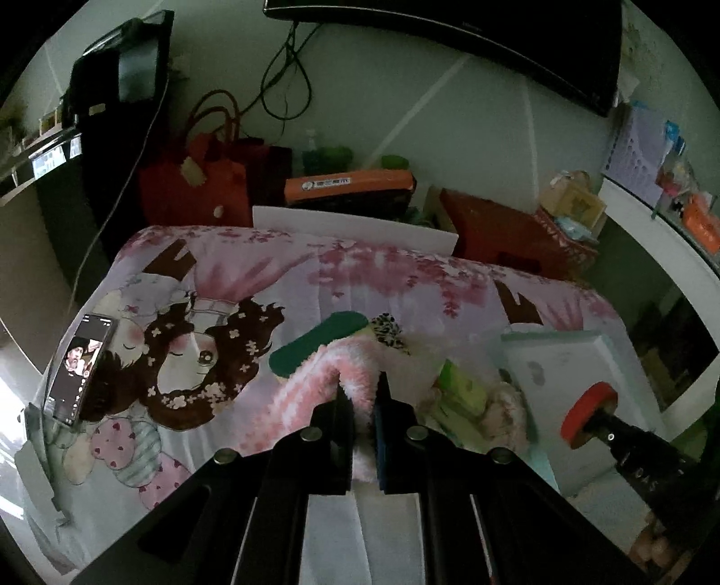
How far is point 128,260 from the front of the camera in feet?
1.120

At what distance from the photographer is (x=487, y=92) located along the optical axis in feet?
1.716

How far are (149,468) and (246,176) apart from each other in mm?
478

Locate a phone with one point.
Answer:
(81,367)

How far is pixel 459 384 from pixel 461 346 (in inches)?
3.72

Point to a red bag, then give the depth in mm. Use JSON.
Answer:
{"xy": [194, 189], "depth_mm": 462}

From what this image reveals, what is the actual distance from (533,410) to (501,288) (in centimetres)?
25.2

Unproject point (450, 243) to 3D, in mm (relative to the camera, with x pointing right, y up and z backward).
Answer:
(182, 131, -520)

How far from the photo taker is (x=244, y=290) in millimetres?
358

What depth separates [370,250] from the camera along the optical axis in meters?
0.480

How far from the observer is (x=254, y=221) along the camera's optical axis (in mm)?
498

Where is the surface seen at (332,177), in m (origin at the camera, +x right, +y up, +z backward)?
(-0.047, 0.238, -0.460)

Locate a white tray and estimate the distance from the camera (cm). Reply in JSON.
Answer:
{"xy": [572, 387], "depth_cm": 31.0}

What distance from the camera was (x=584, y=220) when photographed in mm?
646

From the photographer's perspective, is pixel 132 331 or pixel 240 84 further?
pixel 240 84

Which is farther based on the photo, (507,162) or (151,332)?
(507,162)

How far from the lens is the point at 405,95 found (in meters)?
0.559

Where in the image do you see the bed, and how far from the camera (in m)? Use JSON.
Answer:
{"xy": [270, 270], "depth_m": 0.398}

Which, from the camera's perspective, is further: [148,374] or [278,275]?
[278,275]

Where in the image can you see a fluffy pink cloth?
[315,383]

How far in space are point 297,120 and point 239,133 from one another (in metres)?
0.172

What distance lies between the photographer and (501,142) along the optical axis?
0.622 m
